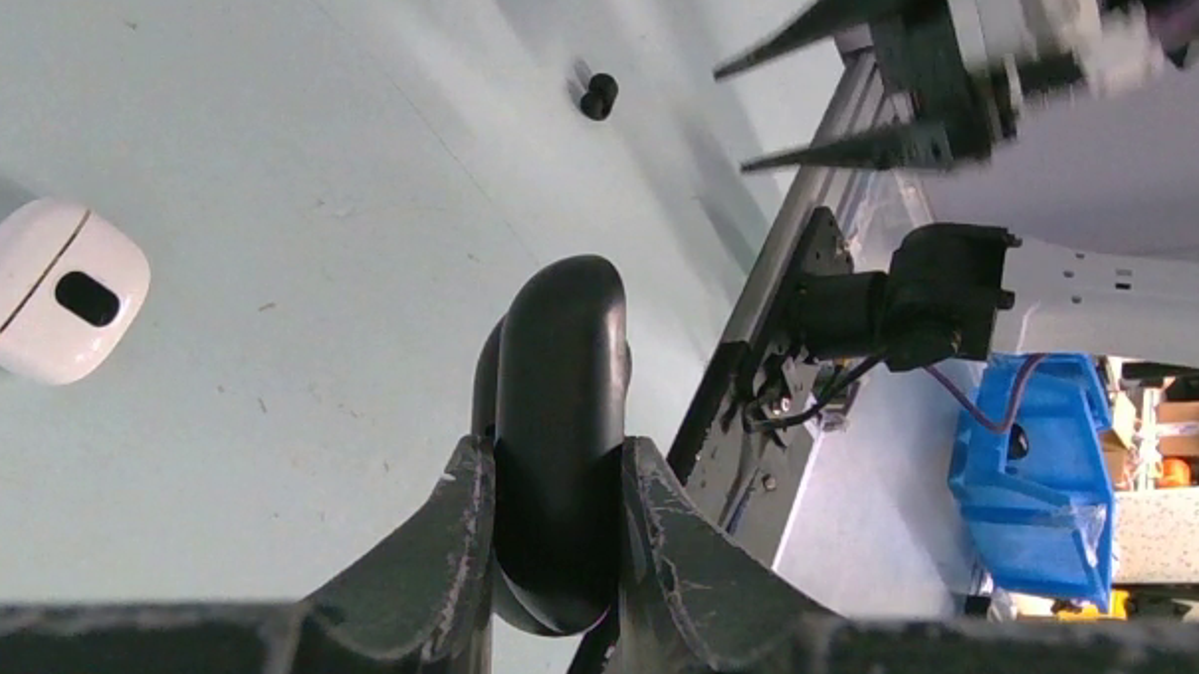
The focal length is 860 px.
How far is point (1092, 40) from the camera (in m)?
0.277
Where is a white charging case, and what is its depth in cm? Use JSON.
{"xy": [56, 276], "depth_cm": 25.2}
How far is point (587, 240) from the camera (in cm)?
47.5
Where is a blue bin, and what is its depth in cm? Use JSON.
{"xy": [1037, 500], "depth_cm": 83.0}
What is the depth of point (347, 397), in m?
0.353
